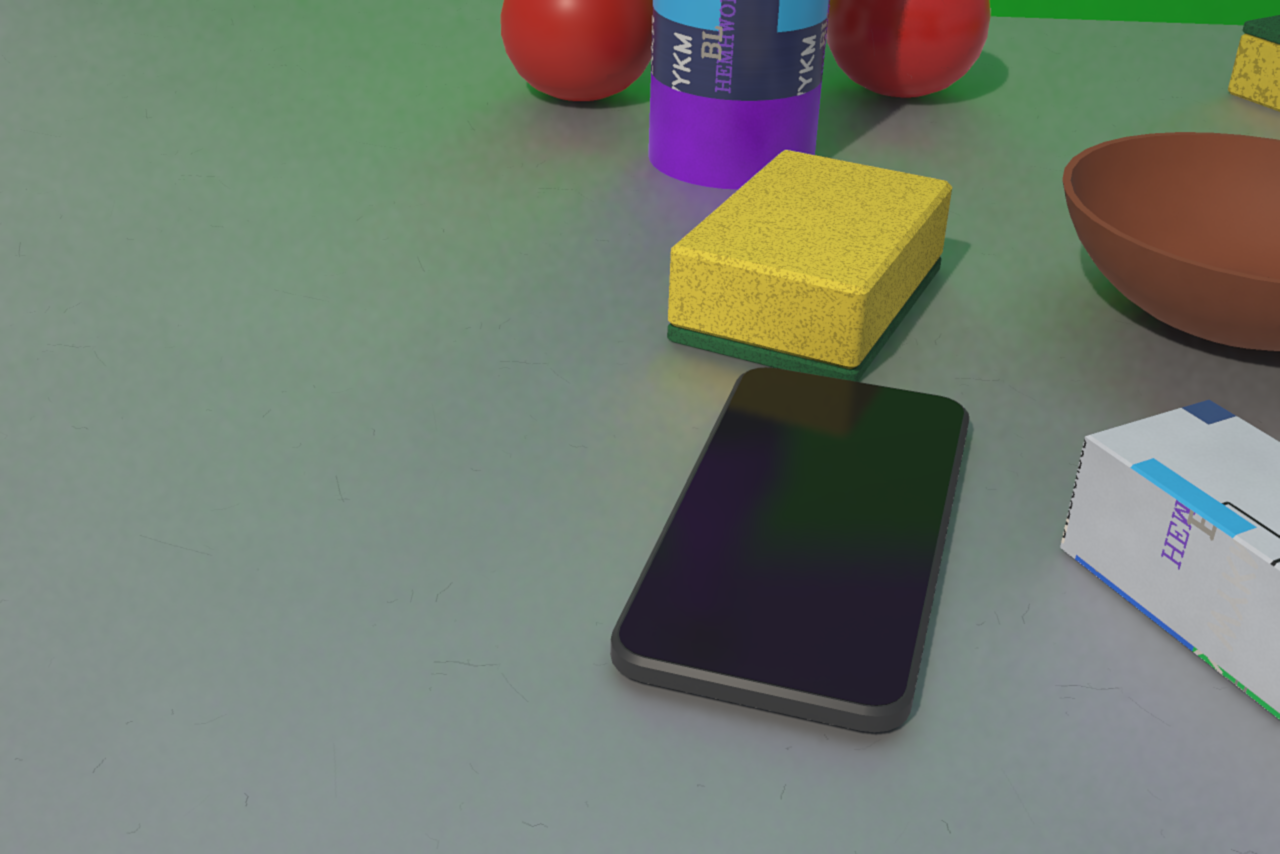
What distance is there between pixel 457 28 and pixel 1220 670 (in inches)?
23.57

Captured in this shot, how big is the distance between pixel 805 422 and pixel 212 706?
0.198 meters

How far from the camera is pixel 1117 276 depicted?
0.510 metres

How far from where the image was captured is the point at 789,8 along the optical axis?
0.595 meters

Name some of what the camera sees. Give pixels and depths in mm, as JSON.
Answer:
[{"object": "phone", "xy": [802, 552], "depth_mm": 392}]

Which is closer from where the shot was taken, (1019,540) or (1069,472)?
(1019,540)

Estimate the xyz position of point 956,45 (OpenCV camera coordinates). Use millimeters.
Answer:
(154, -186, 703)

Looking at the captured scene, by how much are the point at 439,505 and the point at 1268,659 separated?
0.736 ft

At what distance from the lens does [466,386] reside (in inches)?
18.86

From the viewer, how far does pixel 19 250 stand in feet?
1.832

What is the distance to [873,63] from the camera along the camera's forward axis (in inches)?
28.01

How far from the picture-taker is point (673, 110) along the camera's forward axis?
2.054 ft

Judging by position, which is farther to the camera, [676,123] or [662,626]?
[676,123]

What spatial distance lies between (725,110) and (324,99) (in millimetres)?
220

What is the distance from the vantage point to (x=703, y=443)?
17.83 inches

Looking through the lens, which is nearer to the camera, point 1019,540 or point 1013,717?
point 1013,717

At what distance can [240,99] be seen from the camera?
713mm

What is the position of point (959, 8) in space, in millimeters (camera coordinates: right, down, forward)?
(154, -202, 697)
